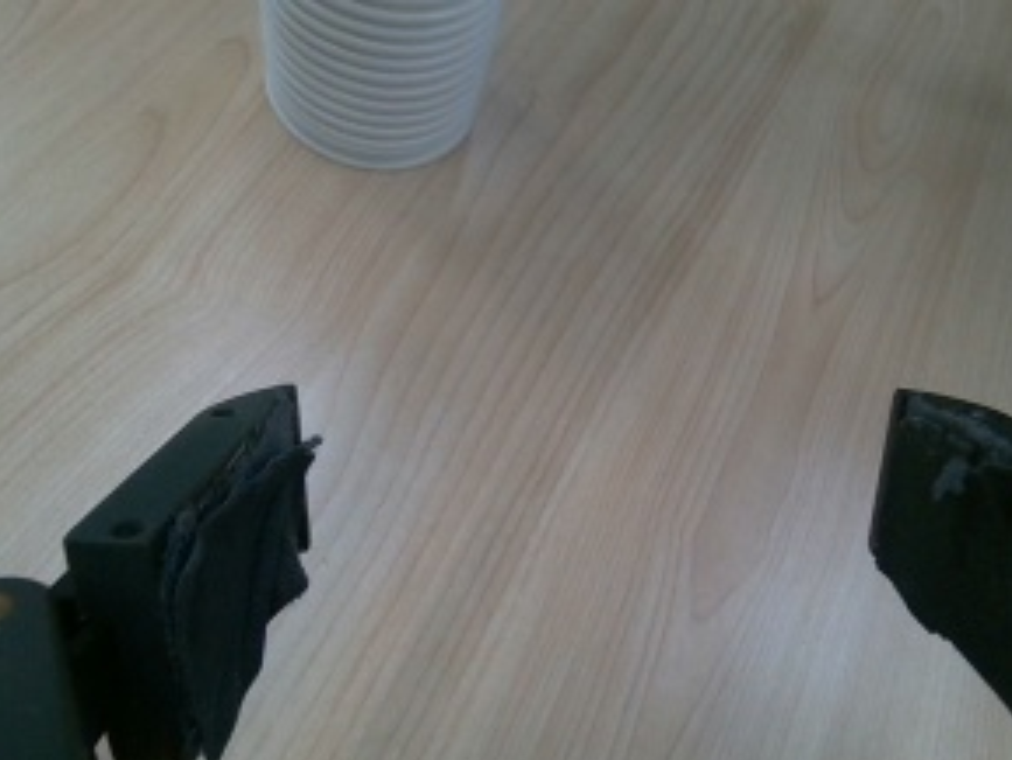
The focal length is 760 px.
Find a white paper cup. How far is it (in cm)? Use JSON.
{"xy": [376, 61], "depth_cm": 21.2}
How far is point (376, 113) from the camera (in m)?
0.230
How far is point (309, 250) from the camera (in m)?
0.235
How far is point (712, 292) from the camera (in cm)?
26.6
